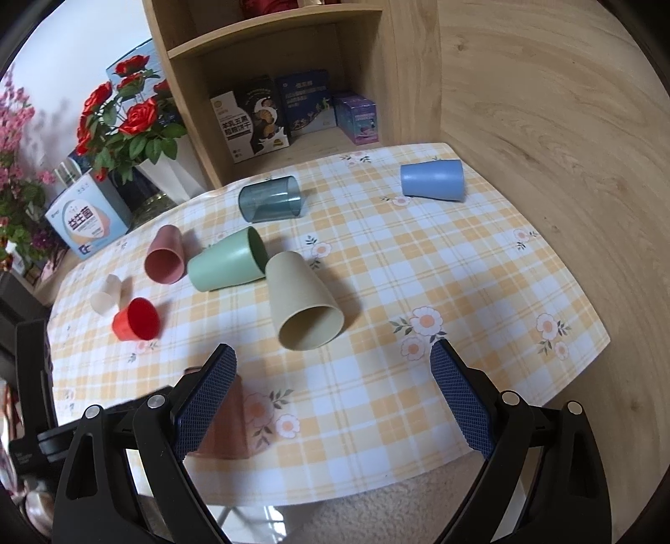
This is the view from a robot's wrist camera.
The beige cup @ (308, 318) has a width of 6.2 cm.
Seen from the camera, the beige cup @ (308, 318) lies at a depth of 29.6 cm.
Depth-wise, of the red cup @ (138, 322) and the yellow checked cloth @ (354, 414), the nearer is the yellow checked cloth.
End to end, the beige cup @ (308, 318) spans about 11.8 cm.
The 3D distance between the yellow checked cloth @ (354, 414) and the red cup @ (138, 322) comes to 31.9 cm.
